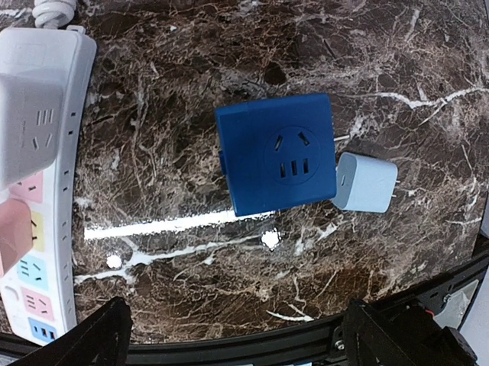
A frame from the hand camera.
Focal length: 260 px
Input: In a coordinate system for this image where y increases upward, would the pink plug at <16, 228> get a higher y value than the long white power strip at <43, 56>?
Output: no
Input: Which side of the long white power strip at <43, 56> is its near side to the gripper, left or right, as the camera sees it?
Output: right
